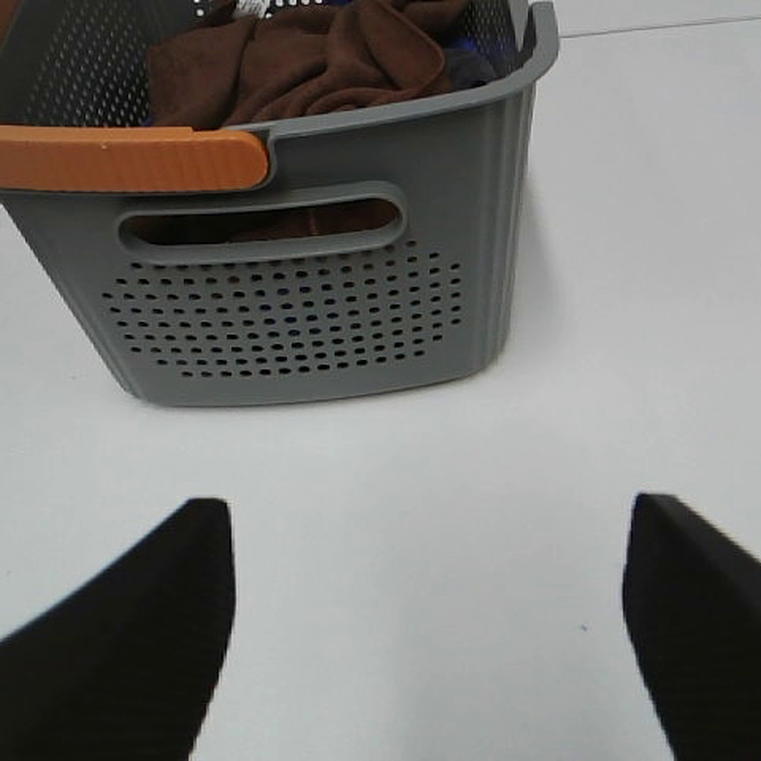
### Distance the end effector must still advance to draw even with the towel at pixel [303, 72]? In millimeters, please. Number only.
400

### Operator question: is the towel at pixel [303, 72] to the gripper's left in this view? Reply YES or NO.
YES

